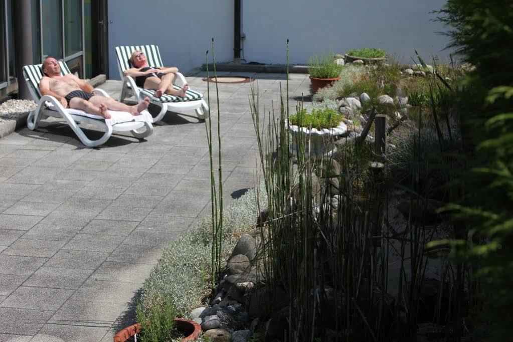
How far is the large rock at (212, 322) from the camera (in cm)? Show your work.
Opposite edges: (201, 324), (220, 321)
Actual size ≈ 9.7 cm
Size in the image = √((220 - 201)² + (324 - 321)²) = 19 px
Focal length ≈ 710 px
Depth = focal length × actual size / size in the image = 710 × 9.7 / 19 = 362.5 cm
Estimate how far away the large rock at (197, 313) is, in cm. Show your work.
Opposite edges: (189, 314), (206, 311)
Actual size ≈ 9.2 cm
Size in the image = √((206 - 189)² + (314 - 311)²) = 17 px
Depth = focal length × actual size / size in the image = 710 × 9.2 / 17 = 384.2 cm
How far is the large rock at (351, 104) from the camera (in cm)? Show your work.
Opposite edges: (343, 99), (361, 106)
Actual size ≈ 24.0 cm
Size in the image = √((361 - 343)² + (106 - 99)²) = 19 px
Depth = focal length × actual size / size in the image = 710 × 24.0 / 19 = 896.8 cm
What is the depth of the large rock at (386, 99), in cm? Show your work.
Opposite edges: (378, 98), (393, 100)
Actual size ≈ 19.0 cm
Size in the image = √((393 - 378)² + (100 - 98)²) = 15 px
Depth = focal length × actual size / size in the image = 710 × 19.0 / 15 = 899.3 cm
